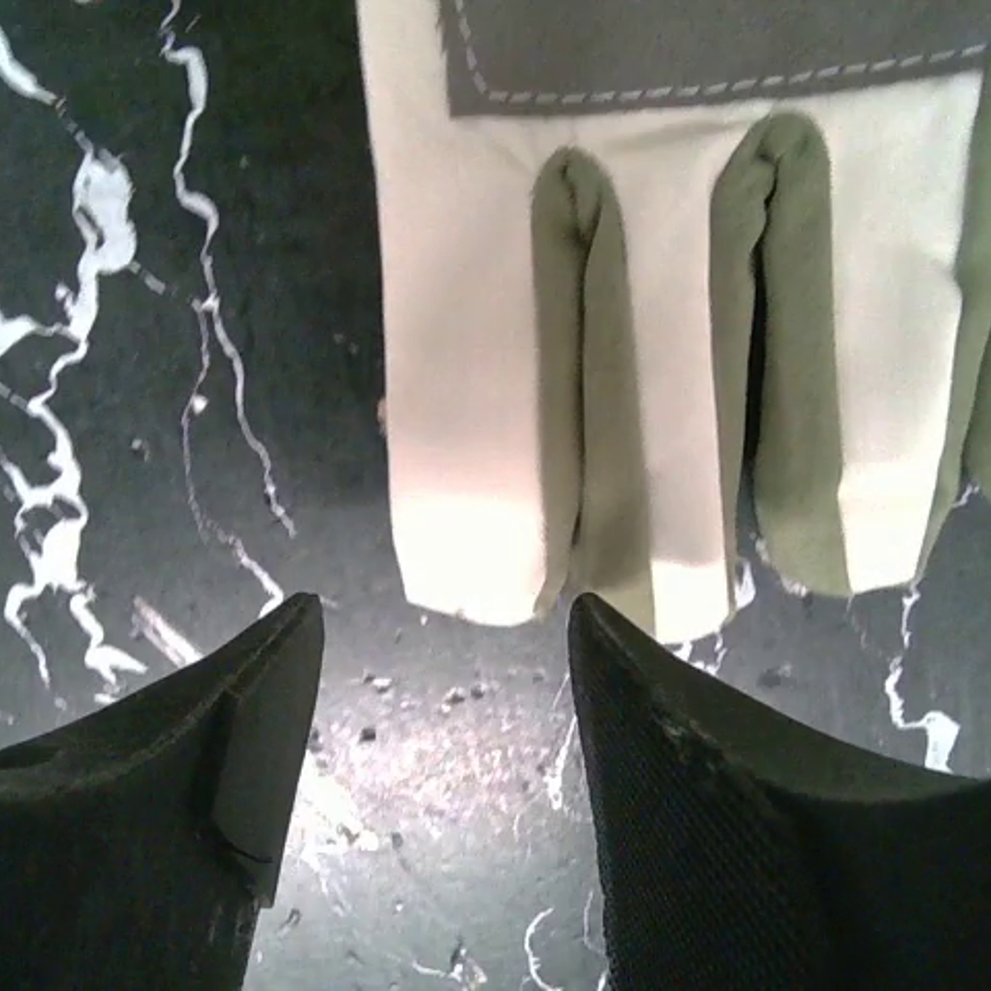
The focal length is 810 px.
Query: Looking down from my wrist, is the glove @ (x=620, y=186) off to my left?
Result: No.
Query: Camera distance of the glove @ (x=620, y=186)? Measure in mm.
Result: 132
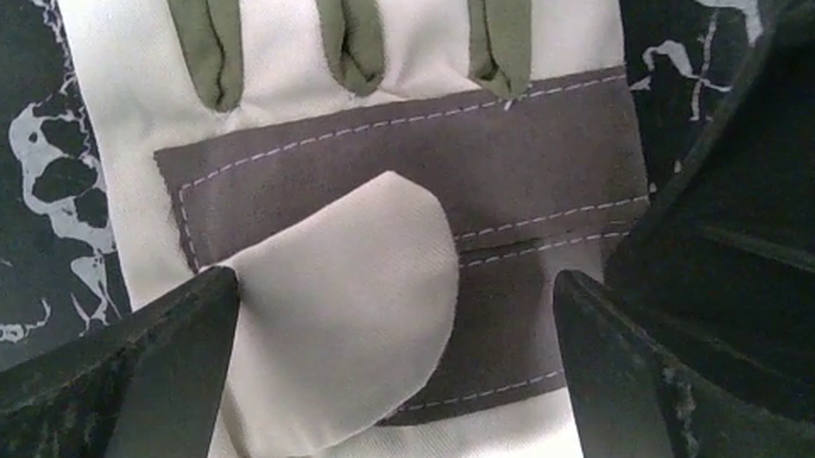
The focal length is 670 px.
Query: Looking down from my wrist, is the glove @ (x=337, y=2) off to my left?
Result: Yes.
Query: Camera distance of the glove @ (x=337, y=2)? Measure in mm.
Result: 156
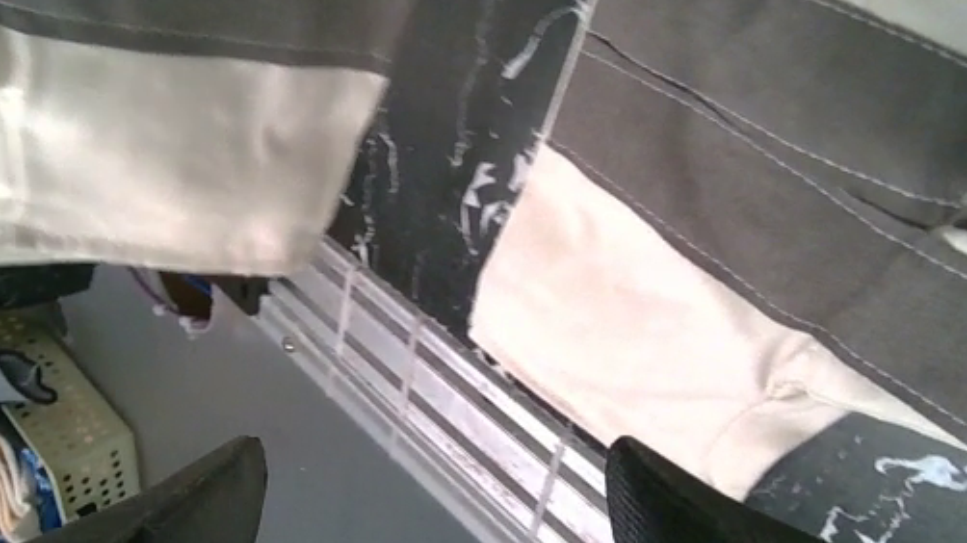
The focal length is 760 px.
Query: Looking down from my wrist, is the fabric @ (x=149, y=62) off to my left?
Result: Yes.
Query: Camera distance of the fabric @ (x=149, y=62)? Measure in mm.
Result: 189
